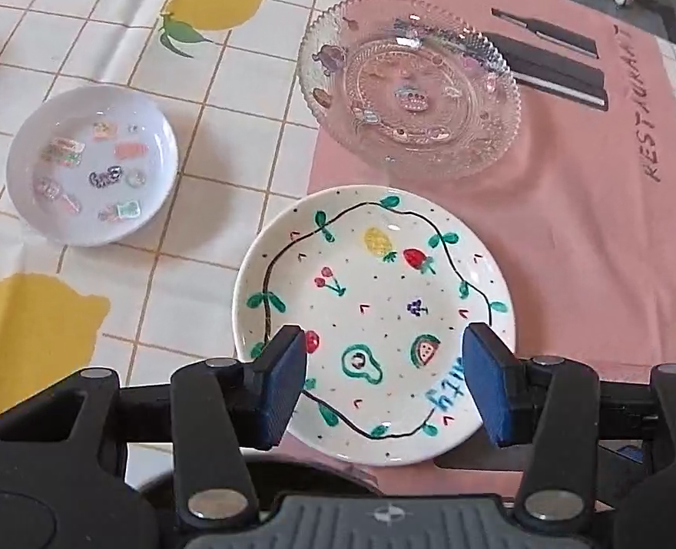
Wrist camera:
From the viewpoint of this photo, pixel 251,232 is 29.8 centimeters away.
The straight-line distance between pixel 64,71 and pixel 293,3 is 16.0 centimeters.
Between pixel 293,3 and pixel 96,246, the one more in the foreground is pixel 96,246.
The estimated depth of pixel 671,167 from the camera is 38.3 centimeters.
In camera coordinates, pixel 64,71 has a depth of 30.6 centimeters.
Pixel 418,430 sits 27.0 centimeters from the camera.
